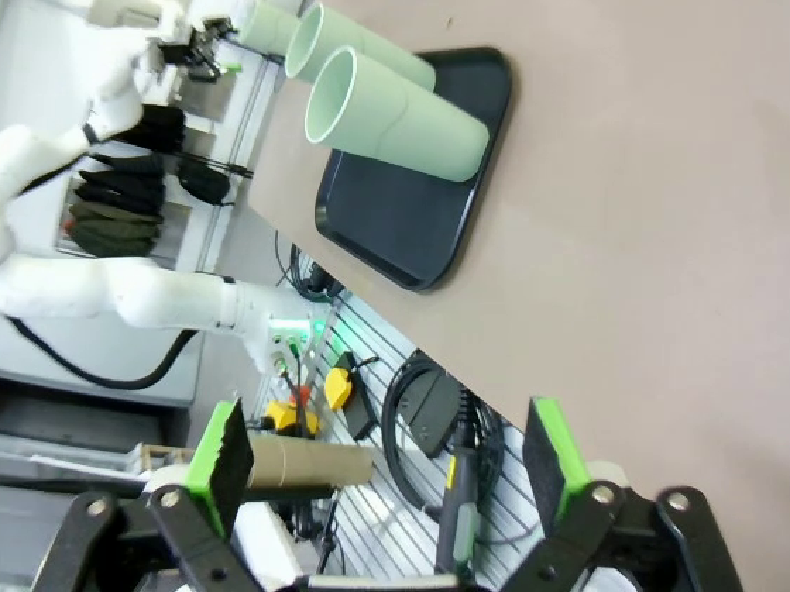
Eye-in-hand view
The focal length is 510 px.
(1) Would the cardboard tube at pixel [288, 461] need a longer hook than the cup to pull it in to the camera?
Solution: yes
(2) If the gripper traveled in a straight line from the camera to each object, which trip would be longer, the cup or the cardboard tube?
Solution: the cardboard tube
